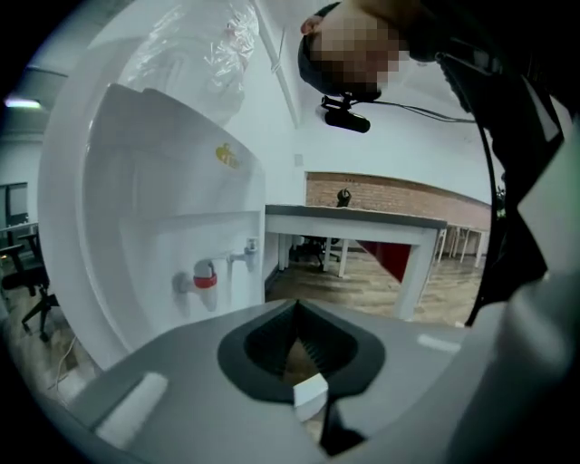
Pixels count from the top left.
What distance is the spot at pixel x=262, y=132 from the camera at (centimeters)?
roughly 80.3 cm
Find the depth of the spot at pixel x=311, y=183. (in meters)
roughly 2.127 m
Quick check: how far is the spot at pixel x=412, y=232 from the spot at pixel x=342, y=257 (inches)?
roughly 44.0 in
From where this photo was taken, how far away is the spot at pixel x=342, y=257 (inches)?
roughly 53.8 in
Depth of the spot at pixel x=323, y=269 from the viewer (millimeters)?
roughly 1560 mm
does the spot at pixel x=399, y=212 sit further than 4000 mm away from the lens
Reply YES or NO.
NO
